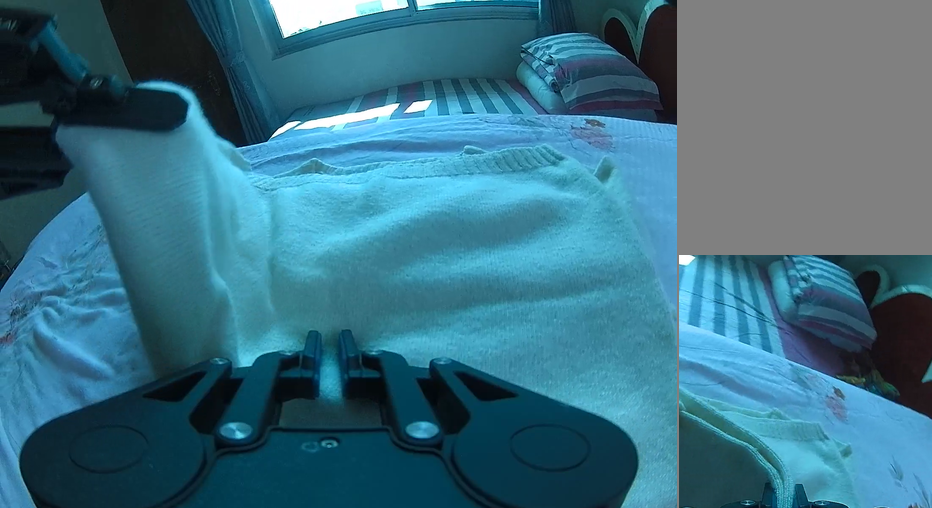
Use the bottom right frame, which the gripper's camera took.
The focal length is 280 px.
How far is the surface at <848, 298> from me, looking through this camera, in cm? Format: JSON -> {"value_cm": 140.9}
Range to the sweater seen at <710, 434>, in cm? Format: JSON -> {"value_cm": 16.0}
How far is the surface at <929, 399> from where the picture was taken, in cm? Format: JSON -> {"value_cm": 134.8}
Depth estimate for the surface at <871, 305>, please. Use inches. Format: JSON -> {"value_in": 71.7}
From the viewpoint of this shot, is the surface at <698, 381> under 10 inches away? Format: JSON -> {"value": false}
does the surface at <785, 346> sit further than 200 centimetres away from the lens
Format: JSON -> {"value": false}
